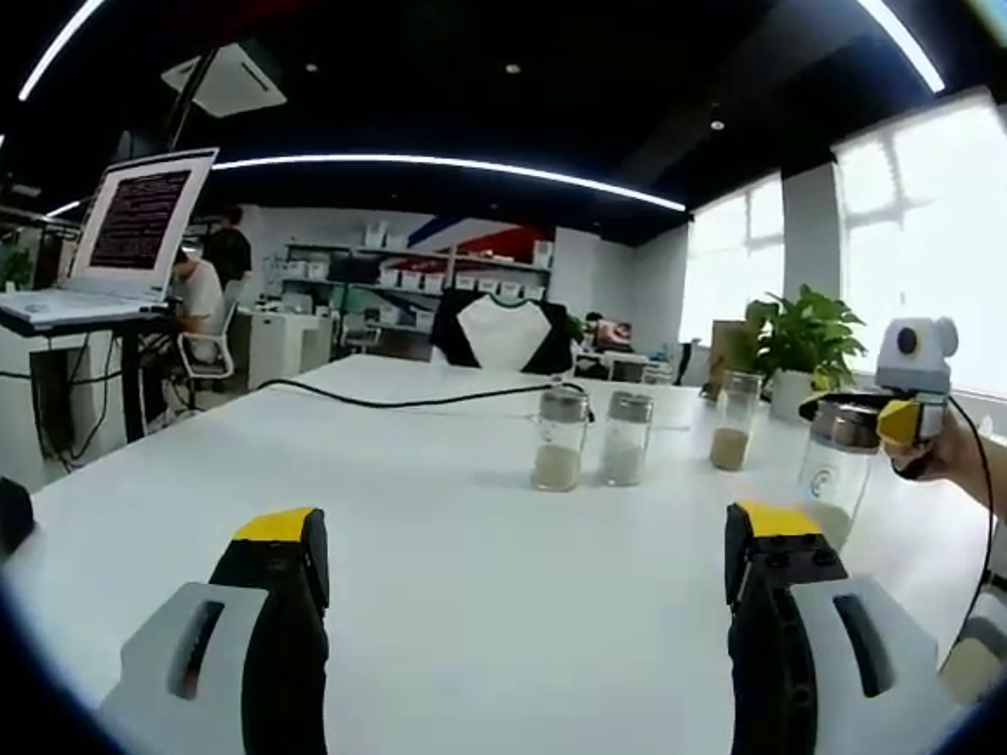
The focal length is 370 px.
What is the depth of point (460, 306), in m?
1.21
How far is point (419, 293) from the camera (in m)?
4.89
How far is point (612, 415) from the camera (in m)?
0.35
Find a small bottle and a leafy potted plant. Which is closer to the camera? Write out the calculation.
Small bottle: pixel (561, 422), depth ≈ 31.7 cm
Leafy potted plant: pixel (802, 337), depth ≈ 76.7 cm
Depths: 31.7 < 76.7
Answer: small bottle
